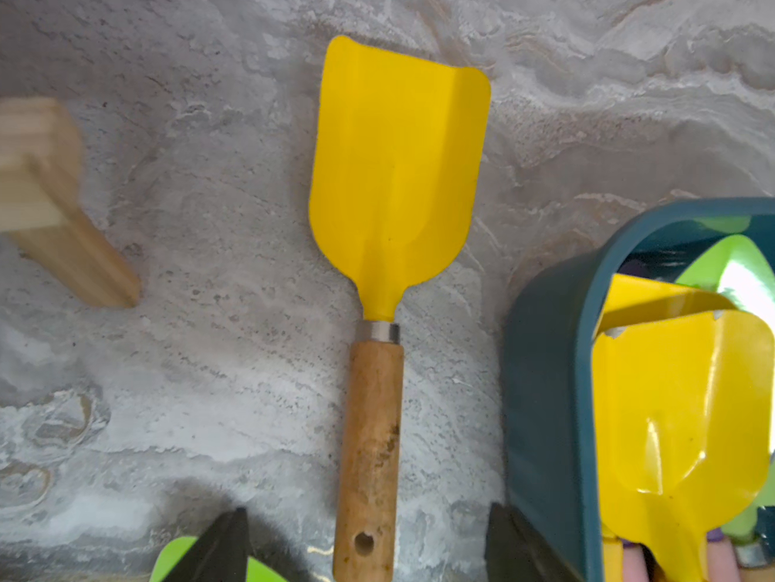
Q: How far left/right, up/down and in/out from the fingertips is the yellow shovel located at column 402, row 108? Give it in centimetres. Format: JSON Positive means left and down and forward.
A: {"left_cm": -1.4, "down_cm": -8.0, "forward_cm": 11.3}
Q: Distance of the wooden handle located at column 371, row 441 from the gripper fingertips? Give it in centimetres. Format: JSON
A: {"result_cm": 4.3}
